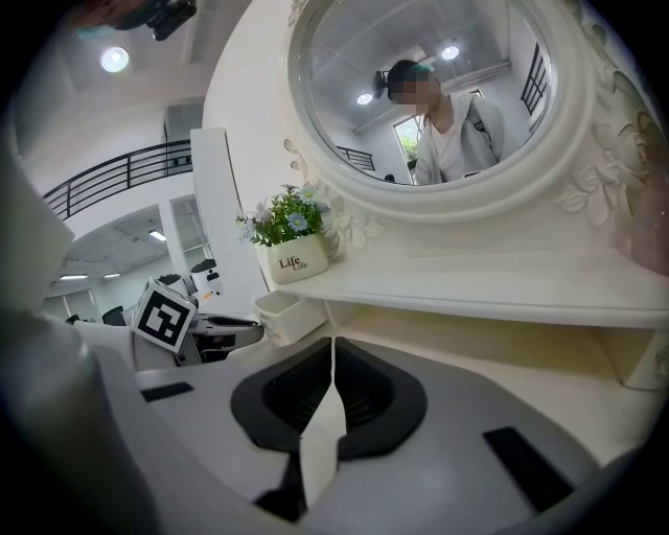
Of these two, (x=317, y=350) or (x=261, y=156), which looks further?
(x=261, y=156)

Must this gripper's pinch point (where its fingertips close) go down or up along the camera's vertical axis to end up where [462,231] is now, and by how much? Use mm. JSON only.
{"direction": "up", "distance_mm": 95}

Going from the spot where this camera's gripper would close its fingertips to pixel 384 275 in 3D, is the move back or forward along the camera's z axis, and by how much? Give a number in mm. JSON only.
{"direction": "forward", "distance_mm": 106}

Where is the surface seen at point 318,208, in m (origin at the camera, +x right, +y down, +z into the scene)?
(-0.034, -0.109, 0.293)

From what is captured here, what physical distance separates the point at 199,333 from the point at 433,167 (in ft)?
1.284

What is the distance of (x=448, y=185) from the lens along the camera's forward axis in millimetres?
153

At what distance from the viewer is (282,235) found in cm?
29.2

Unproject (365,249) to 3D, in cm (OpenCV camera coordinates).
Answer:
(5.5, -2.9, 29.1)

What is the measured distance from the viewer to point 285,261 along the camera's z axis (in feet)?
0.934

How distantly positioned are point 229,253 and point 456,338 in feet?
3.551

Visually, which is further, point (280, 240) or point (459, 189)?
point (280, 240)

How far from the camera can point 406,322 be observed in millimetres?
227

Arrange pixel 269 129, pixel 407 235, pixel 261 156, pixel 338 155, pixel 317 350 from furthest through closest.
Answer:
pixel 261 156, pixel 269 129, pixel 338 155, pixel 407 235, pixel 317 350

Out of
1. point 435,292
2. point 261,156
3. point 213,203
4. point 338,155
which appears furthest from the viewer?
point 213,203

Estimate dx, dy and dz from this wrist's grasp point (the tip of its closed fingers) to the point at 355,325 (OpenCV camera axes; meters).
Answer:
(0.041, 0.052, 0.154)

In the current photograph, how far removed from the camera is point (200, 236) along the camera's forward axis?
2.488 m

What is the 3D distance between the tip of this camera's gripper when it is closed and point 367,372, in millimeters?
41

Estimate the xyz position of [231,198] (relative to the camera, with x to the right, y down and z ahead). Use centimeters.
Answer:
(-66.5, -42.7, 85.8)

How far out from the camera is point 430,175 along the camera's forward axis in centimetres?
18.6

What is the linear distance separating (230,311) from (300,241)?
88.7 centimetres

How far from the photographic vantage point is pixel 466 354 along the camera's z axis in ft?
0.443

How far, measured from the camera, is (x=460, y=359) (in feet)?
0.437

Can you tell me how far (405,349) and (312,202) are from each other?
26.6cm

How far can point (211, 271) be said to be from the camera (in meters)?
1.759

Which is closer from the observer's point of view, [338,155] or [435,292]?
[435,292]

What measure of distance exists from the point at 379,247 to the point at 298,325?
7.42 inches

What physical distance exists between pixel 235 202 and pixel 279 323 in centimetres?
98.9
